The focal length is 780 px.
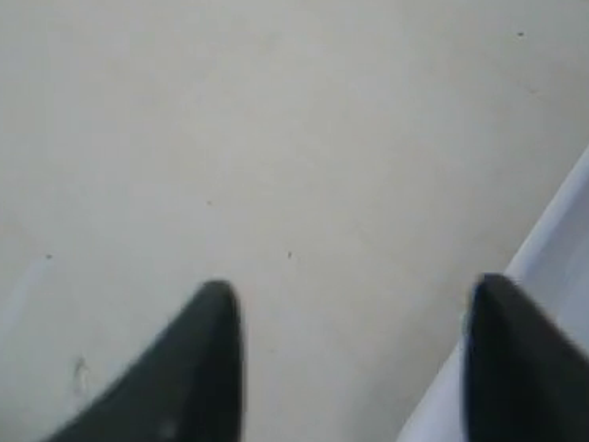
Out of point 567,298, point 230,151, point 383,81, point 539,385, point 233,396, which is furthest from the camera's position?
point 230,151

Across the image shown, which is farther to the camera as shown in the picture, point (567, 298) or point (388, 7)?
point (388, 7)

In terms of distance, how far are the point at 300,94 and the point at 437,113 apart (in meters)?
0.083

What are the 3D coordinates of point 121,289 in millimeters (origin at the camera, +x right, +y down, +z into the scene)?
(-90, 35, 426)

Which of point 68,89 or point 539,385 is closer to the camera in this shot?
point 539,385

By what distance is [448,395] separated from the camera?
28.7cm

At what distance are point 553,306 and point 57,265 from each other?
0.293m

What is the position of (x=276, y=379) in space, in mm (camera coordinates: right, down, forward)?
(-7, 67, 347)

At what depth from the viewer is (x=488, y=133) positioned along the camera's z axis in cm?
31.7

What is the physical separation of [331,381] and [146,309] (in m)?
0.122

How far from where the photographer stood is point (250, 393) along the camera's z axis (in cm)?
35.3

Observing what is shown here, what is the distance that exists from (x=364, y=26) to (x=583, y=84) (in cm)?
12.0

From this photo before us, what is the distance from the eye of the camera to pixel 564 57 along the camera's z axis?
305mm

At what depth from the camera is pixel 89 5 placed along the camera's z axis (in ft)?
1.764

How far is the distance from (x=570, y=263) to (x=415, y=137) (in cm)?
9.3

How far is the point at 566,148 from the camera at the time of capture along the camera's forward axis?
0.965 feet

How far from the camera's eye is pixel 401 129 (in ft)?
1.132

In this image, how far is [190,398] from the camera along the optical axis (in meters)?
0.092

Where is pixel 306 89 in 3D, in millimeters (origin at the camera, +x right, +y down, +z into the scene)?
(6, -66, 388)

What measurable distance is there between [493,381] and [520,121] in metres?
0.227

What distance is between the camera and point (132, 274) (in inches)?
16.67

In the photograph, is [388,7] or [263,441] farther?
[388,7]

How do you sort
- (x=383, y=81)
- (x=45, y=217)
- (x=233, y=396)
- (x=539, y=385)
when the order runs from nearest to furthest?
(x=539, y=385)
(x=233, y=396)
(x=383, y=81)
(x=45, y=217)
